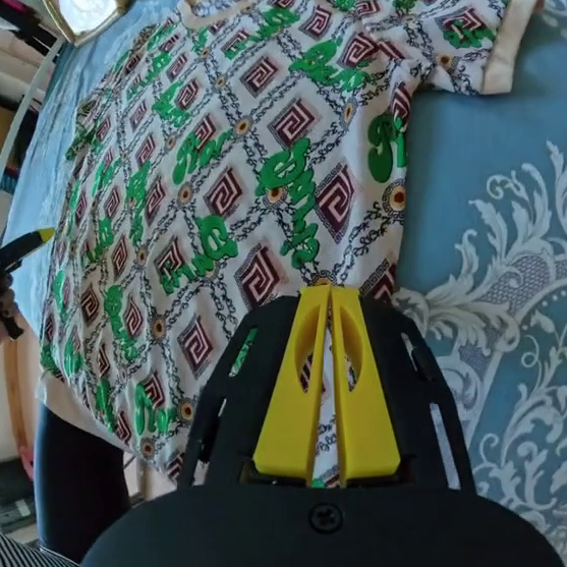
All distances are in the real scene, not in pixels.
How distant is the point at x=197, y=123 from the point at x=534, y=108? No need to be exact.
Best guess: 42 cm.
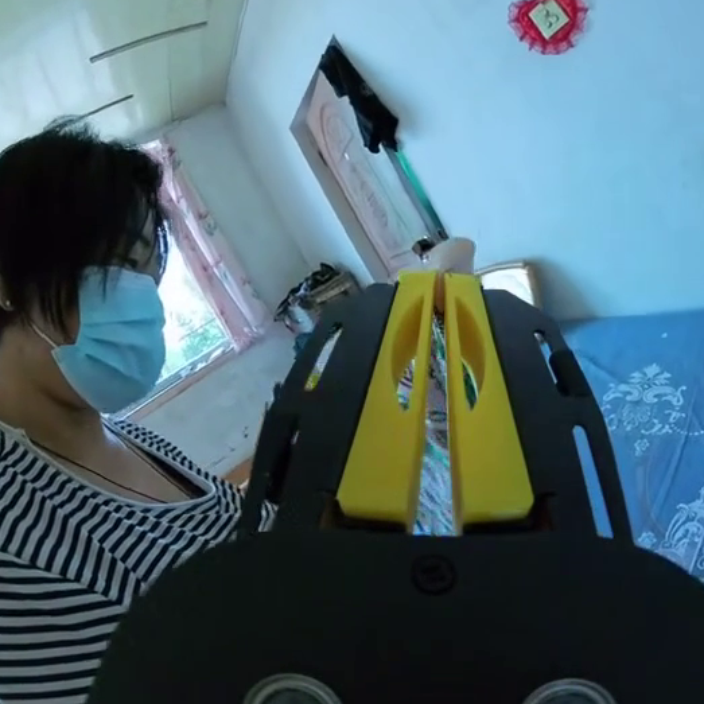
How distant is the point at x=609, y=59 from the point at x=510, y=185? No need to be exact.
Best guess: 82 cm.
